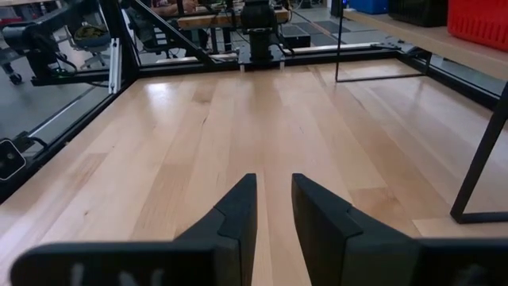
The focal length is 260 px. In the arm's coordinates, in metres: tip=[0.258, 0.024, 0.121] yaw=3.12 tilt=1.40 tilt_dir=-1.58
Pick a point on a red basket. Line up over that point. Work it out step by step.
Red basket: at (477, 16)
Spot straight below the gripper: below the picture
Offset right in the picture ≈ 0.195 m
Offset up in the picture ≈ 0.171 m
Picture right, in the arm's axes = (cos(yaw), sin(yaw)) = (cos(3.12), sin(3.12)) = (-1.000, 0.022)
Picture up, in the arm's axes = (-sin(yaw), cos(yaw)) = (-0.022, -1.000)
Move = offset right × picture right + offset up × picture up = 0.195 × (-1.000, 0.022) + 0.171 × (-0.022, -1.000) = (-0.199, -0.167) m
New position = tip + move = (0.258, 0.024) + (-0.199, -0.167) = (0.059, -0.143) m
Distance to move = √((-0.199)² + (-0.167)²) = 0.260 m
Lined up before the move (within 0.02 m)? 0.260 ≥ 0.02, so no
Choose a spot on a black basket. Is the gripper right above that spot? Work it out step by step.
Black basket: at (424, 13)
Spot straight below the gripper: below the picture
Offset right in the picture ≈ 0.199 m
Offset up in the picture ≈ 0.258 m
Picture right, in the arm's axes = (cos(yaw), sin(yaw)) = (cos(3.12), sin(3.12)) = (-1.000, 0.022)
Picture up, in the arm's axes = (-sin(yaw), cos(yaw)) = (-0.022, -1.000)
Move = offset right × picture right + offset up × picture up = 0.199 × (-1.000, 0.022) + 0.258 × (-0.022, -1.000) = (-0.205, -0.254) m
New position = tip + move = (0.258, 0.024) + (-0.205, -0.254) = (0.053, -0.230) m
Distance to move = √((-0.205)² + (-0.254)²) = 0.326 m
Lined up (within 0.02 m)? 0.326 ≥ 0.02, so no
